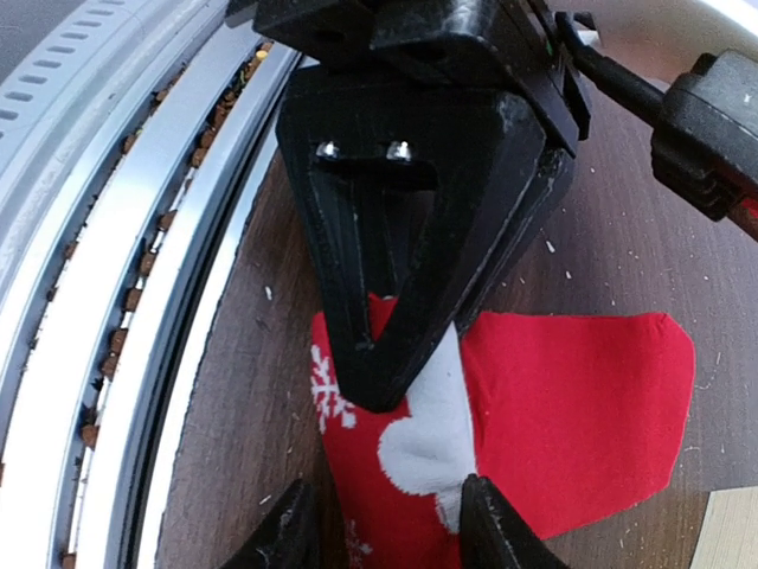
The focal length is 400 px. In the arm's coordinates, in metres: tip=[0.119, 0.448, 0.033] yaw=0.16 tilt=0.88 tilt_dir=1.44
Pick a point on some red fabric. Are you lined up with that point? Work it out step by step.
Red fabric: pixel (580, 400)
Where the gripper would land, going straight down: (390, 497)
Error right in the picture ~ 0.083 m
Error up in the picture ~ 0.027 m
Picture right, in the arm's axes = (cos(yaw), sin(yaw)) = (cos(0.16), sin(0.16)) = (0.987, 0.159)
Picture up, in the arm's axes = (-sin(yaw), cos(yaw)) = (-0.159, 0.987)
Move = error right * picture right + error up * picture up = 0.083 * (0.987, 0.159) + 0.027 * (-0.159, 0.987) = (0.078, 0.040) m
New position = tip + move = (0.119, 0.448) + (0.078, 0.040) = (0.197, 0.488) m
Distance to move = sqrt(0.078**2 + 0.040**2) = 0.088 m
Lined up (within 0.02 m)? 0.088 >= 0.02, so no
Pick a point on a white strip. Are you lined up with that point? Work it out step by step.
White strip: pixel (116, 212)
Where the gripper would land, going straight down: (390, 497)
Error right in the picture ~ -0.091 m
Error up in the picture ~ 0.083 m
Picture right, in the arm's axes = (cos(yaw), sin(yaw)) = (cos(0.16), sin(0.16)) = (0.987, 0.159)
Picture up, in the arm's axes = (-sin(yaw), cos(yaw)) = (-0.159, 0.987)
Move = error right * picture right + error up * picture up = -0.091 * (0.987, 0.159) + 0.083 * (-0.159, 0.987) = (-0.103, 0.067) m
New position = tip + move = (0.119, 0.448) + (-0.103, 0.067) = (0.016, 0.515) m
Distance to move = sqrt((-0.103)**2 + 0.067**2) = 0.123 m
Lined up (within 0.02 m)? 0.123 >= 0.02, so no
